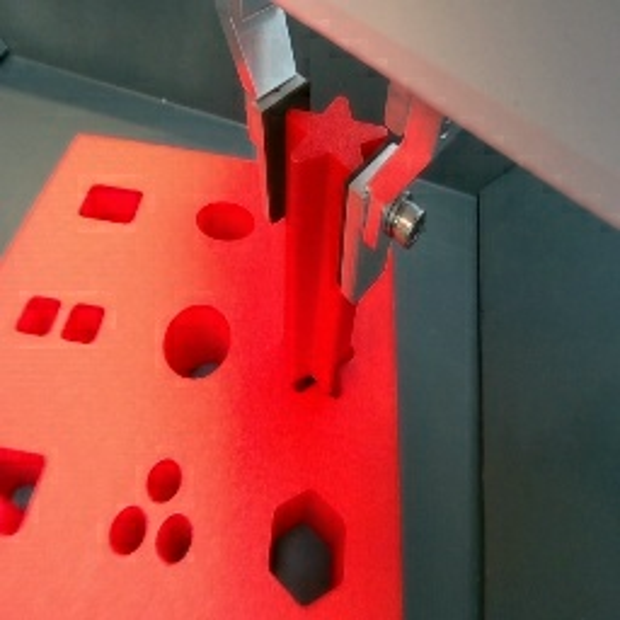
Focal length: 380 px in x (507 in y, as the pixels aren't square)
Operator: Looking at this photo, would you say the spot at (27, 517) is nearer to the camera than the spot at (495, 403)?
Robot: yep
Operator: the depth at the spot at (456, 262)? No need to be exact.
Robot: 12 inches
Operator: Check whether the spot at (500, 507) lies at a greater depth than the spot at (543, 148).
Robot: yep
Operator: What's the depth to the spot at (30, 485)? No need to be exact.
Robot: 8 inches
